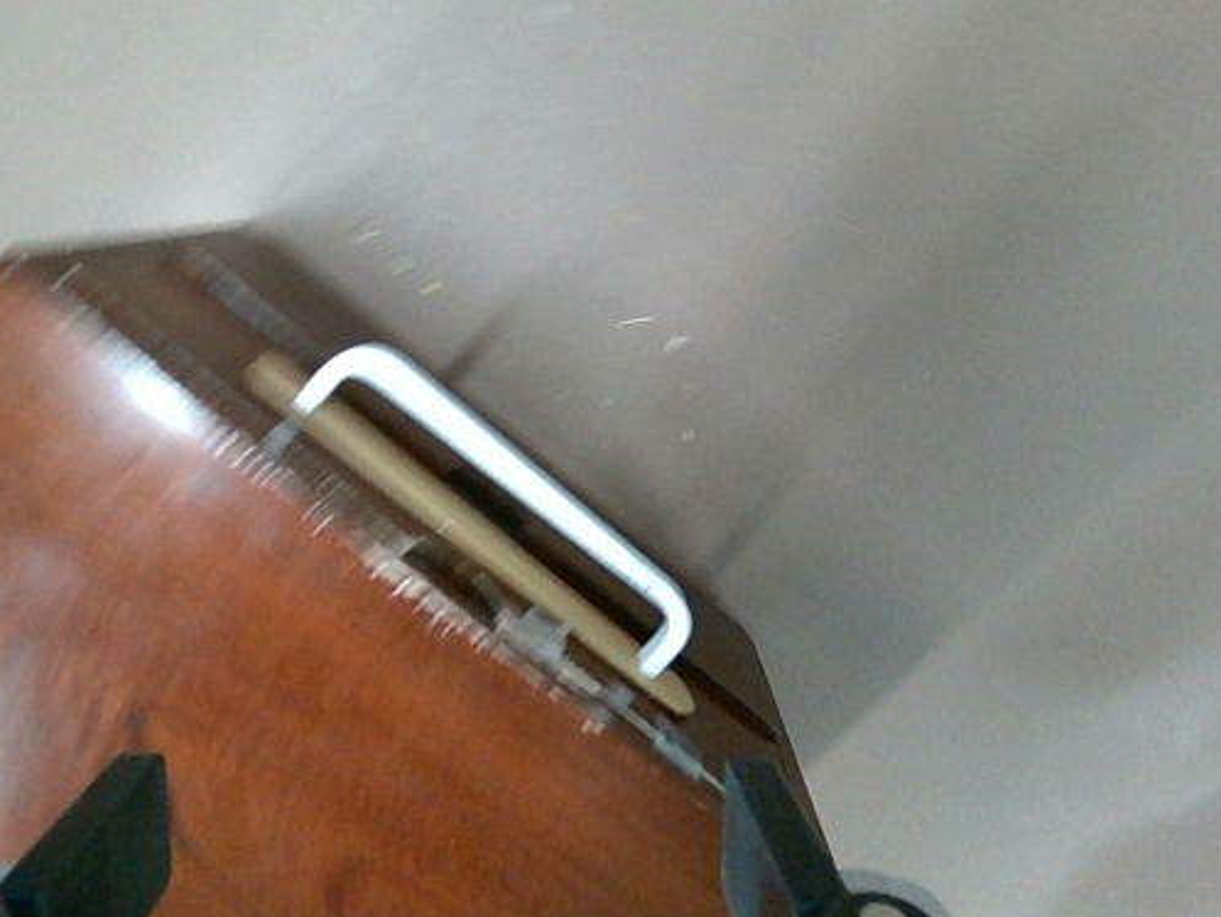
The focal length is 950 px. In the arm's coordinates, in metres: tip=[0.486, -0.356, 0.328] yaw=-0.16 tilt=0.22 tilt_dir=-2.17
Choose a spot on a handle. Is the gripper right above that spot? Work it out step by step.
Handle: at (383, 369)
Going straight down, the gripper lands at: (517, 463)
Gap right in the picture ≈ -0.047 m
Gap up in the picture ≈ 0.036 m
Picture right, in the arm's axes = (cos(yaw), sin(yaw)) = (cos(-0.16), sin(-0.16)) = (0.987, -0.159)
Picture up, in the arm's axes = (-sin(yaw), cos(yaw)) = (0.159, 0.987)
Move = gap right * picture right + gap up * picture up = -0.047 * (0.987, -0.159) + 0.036 * (0.159, 0.987) = (-0.041, 0.043) m
Target = tip + move = (0.486, -0.356) + (-0.041, 0.043) = (0.445, -0.313) m
Length of the move = sqrt((-0.041)^2 + 0.043^2) = 0.059 m
Lined up (within 0.02 m)? 0.059 >= 0.02, so no
